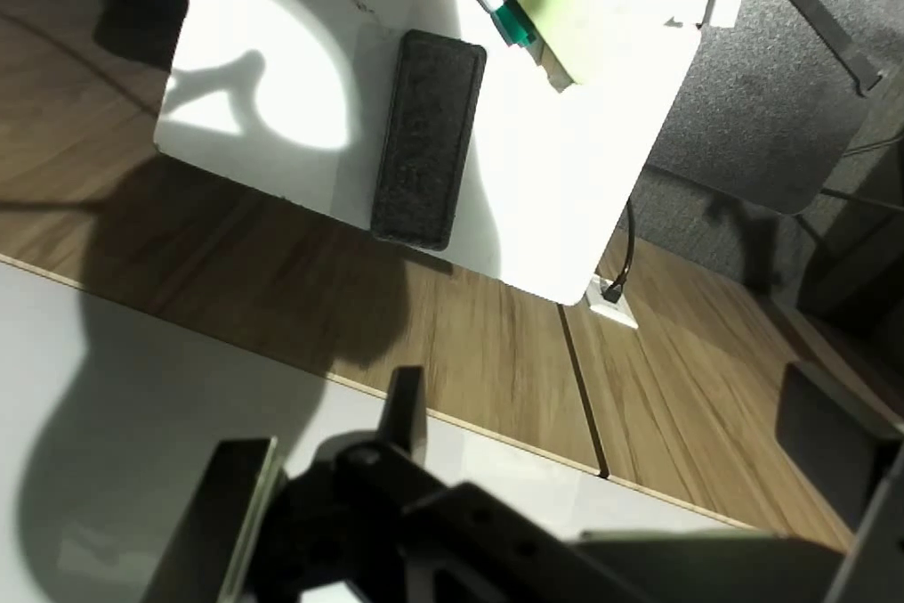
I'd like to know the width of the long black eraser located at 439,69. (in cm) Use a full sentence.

The long black eraser located at 439,69 is approximately 5.0 cm in width.

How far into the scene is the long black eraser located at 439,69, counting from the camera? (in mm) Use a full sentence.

In this image, the depth of the long black eraser located at 439,69 is roughly 393 mm.

